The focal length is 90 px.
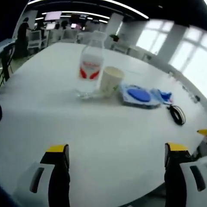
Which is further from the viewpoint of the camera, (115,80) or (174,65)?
(174,65)

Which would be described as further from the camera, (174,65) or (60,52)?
(174,65)

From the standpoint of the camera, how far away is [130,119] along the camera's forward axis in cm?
24.7

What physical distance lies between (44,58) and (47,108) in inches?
14.95

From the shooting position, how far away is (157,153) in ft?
0.60

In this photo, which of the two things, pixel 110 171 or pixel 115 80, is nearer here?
pixel 110 171

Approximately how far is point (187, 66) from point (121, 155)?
279.9 centimetres

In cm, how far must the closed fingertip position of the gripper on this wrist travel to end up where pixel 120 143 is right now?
7.4

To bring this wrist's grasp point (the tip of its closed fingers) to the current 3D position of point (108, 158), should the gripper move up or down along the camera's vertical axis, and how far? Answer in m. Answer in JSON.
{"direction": "down", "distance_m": 0.052}

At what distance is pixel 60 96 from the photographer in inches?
9.31

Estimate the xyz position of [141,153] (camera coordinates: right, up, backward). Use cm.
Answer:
(8.7, -11.6, -17.6)

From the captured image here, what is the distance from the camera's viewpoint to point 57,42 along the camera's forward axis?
0.75 metres

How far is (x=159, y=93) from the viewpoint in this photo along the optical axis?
370 mm

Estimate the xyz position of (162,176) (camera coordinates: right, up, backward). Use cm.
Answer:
(13.4, -17.5, -13.2)

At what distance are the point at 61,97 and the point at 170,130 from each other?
1.215 ft

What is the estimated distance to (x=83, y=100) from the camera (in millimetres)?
251

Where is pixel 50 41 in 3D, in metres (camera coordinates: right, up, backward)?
(-2.062, 2.279, -2.431)

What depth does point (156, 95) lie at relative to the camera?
367 millimetres

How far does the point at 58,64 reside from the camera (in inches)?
14.65

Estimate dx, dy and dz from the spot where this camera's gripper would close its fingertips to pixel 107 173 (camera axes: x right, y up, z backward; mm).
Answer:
(-9, -73, -9)

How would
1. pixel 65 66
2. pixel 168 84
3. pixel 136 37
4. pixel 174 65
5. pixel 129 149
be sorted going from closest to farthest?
pixel 129 149
pixel 65 66
pixel 168 84
pixel 174 65
pixel 136 37

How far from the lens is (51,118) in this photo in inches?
7.17

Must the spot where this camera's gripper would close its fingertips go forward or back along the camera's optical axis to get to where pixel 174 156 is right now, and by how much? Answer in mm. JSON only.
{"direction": "back", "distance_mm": 62}

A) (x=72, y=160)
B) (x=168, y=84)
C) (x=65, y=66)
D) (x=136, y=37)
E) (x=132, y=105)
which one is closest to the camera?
(x=72, y=160)

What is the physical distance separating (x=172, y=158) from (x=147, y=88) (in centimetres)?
44.0

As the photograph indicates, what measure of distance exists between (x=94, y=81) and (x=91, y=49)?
0.08 m

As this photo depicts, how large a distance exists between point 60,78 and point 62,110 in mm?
150
